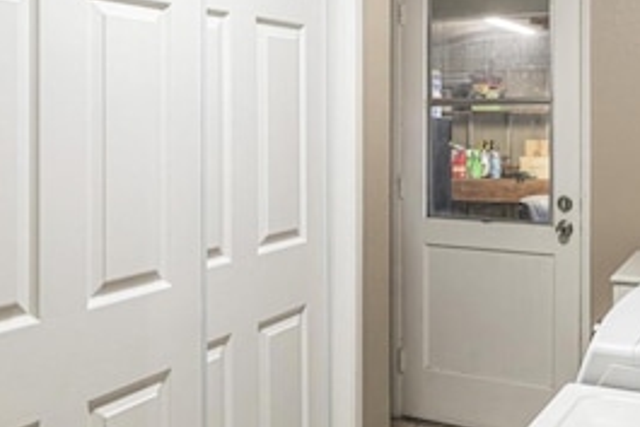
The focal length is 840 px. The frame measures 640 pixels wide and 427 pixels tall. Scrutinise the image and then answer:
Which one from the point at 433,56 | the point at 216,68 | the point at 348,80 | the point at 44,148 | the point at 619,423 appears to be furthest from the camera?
the point at 433,56

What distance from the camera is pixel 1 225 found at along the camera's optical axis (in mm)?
1553

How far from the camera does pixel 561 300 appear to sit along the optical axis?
3406 mm

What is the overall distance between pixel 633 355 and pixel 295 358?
111 centimetres

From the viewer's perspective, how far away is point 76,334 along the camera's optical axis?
1.70 metres

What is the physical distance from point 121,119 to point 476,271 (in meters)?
2.19

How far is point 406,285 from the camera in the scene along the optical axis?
3795 millimetres

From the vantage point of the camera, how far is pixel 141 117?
180 cm

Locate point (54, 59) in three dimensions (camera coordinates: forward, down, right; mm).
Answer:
(1597, -287, -478)

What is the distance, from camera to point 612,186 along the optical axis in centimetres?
324

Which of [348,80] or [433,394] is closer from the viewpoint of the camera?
[348,80]

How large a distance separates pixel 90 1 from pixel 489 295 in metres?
2.38

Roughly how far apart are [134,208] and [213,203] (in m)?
0.28

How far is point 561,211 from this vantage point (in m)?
3.38

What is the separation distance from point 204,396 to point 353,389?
61cm

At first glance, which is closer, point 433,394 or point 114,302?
point 114,302

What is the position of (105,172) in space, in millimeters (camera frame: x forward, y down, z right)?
(1735, -87, -416)

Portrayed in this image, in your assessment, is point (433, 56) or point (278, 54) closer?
point (278, 54)

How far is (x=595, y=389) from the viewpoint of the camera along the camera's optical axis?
1.40m

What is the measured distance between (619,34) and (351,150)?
140cm

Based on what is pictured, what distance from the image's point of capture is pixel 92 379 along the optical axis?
1.75 metres

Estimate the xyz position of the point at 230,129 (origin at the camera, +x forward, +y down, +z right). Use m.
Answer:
(2.08, -0.21, -0.21)

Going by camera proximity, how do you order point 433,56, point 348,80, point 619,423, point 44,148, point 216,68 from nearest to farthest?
point 619,423, point 44,148, point 216,68, point 348,80, point 433,56
